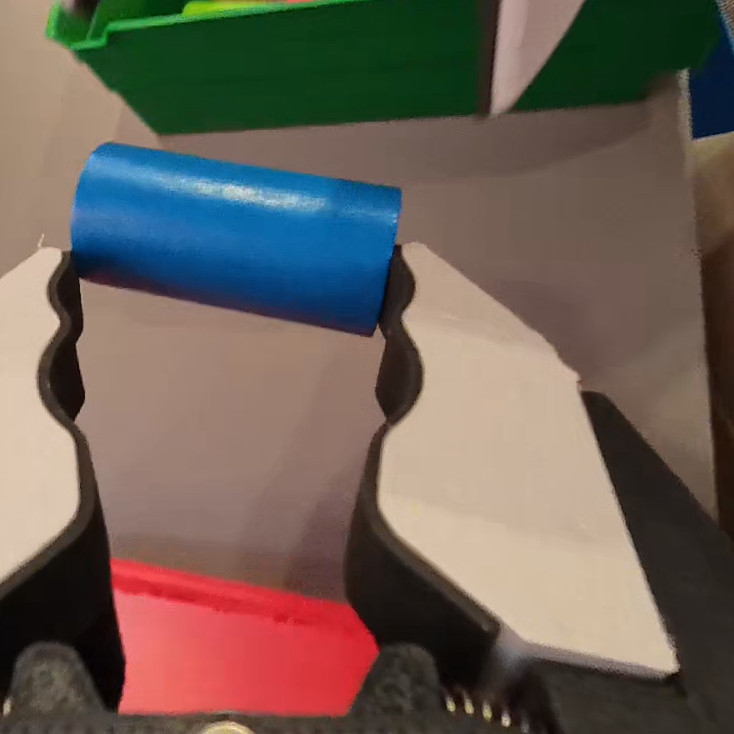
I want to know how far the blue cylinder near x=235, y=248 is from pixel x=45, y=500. 6.3 cm.
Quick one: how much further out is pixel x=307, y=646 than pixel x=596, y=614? 22.6 cm.
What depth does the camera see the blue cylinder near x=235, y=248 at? 11.9 cm.
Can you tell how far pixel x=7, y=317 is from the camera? 9.3 cm.
